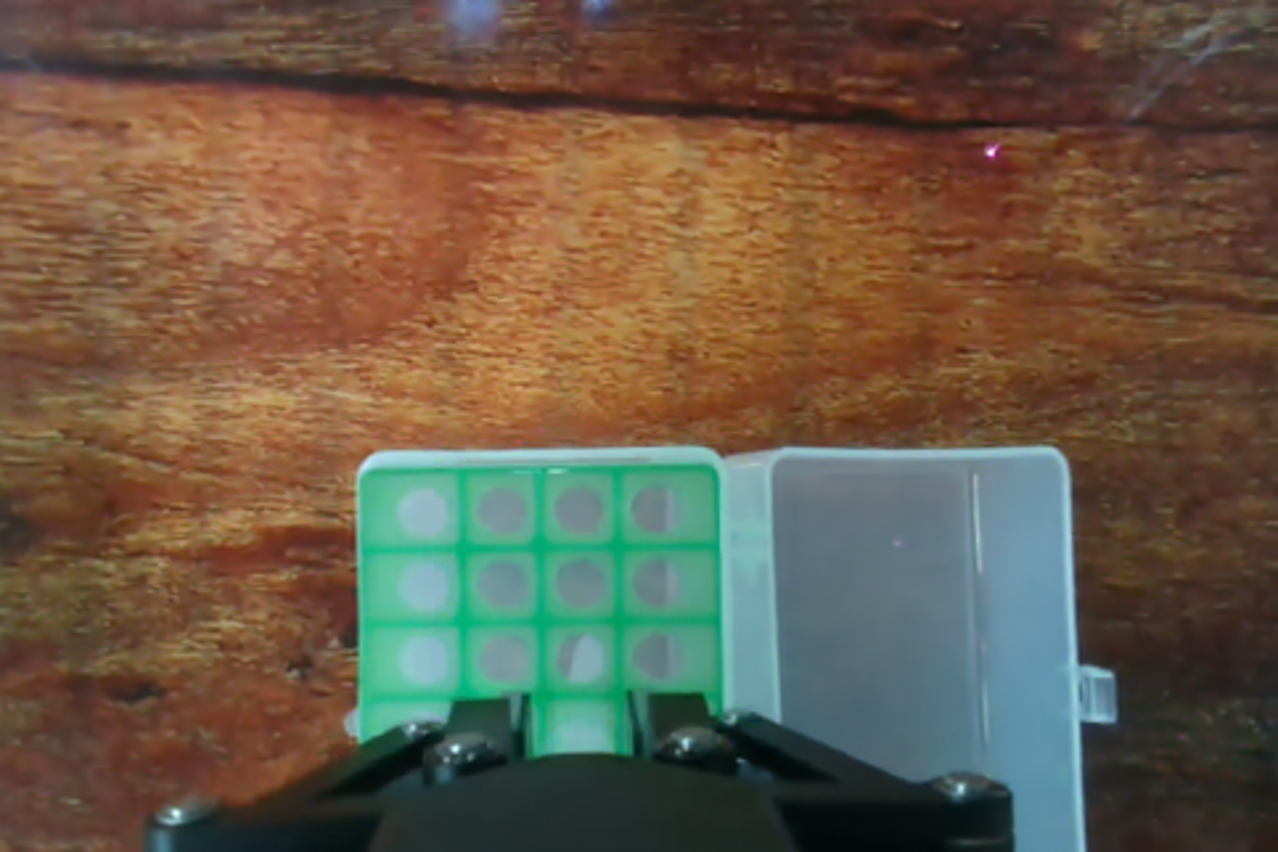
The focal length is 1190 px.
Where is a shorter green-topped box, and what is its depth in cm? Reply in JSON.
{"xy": [535, 551], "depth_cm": 26.9}
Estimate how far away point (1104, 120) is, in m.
0.41
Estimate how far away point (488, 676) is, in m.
0.26
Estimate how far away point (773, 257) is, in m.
0.41
